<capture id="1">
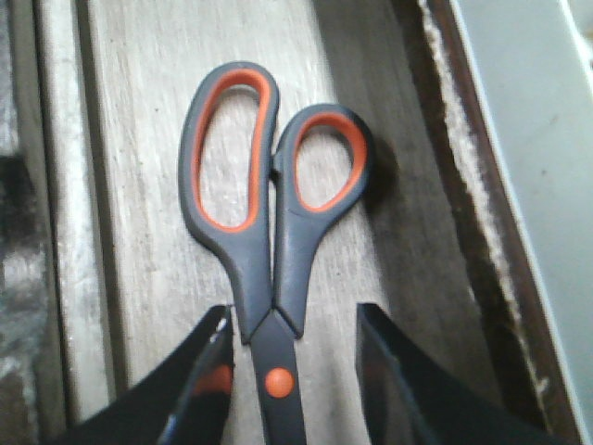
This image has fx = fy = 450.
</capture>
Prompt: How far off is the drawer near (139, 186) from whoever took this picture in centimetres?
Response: 16.2

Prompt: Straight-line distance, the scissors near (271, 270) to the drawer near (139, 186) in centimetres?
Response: 5.6

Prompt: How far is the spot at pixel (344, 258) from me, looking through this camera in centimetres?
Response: 17.4

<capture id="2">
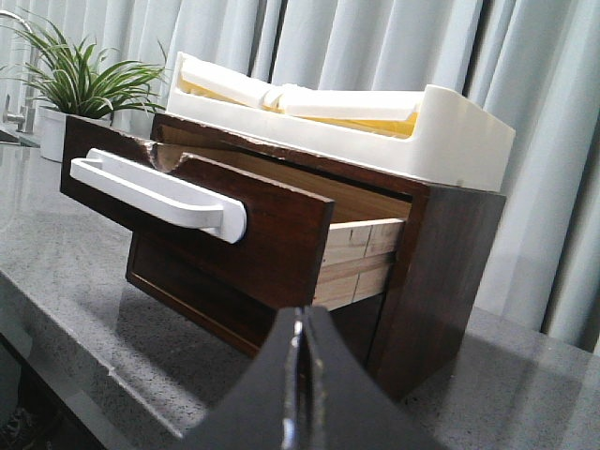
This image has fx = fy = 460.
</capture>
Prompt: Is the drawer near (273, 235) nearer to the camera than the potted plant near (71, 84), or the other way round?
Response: drawer

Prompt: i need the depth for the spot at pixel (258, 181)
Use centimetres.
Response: 30.5

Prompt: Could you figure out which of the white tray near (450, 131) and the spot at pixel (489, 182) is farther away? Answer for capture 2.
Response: spot at pixel (489, 182)

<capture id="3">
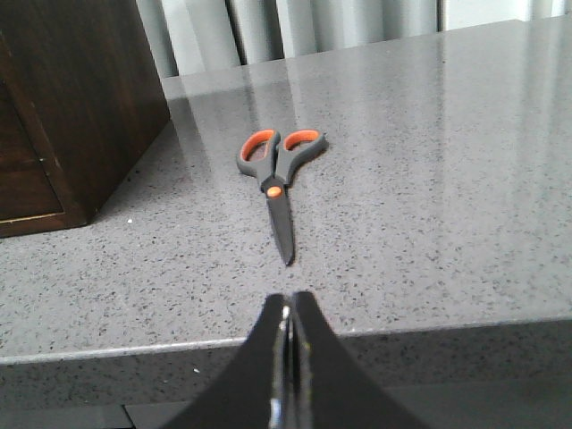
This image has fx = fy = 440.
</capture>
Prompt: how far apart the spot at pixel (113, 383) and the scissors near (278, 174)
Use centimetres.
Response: 18.2

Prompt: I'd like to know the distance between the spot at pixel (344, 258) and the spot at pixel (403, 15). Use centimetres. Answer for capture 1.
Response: 8.6

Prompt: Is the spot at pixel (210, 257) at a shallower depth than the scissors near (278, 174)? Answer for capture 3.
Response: Yes.

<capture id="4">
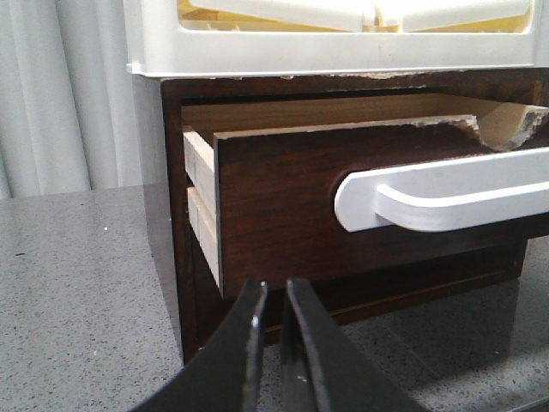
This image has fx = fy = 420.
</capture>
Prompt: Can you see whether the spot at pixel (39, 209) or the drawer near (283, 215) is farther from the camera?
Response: spot at pixel (39, 209)

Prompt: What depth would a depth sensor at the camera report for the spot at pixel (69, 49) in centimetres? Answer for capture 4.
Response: 72.0

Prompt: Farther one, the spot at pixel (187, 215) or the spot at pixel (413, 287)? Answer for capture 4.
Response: spot at pixel (413, 287)

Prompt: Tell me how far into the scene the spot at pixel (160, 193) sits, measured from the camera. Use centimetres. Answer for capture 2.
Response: 35.9

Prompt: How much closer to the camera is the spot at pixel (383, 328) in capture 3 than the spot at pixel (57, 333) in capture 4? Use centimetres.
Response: 17.3

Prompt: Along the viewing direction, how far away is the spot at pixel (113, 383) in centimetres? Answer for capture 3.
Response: 22.1

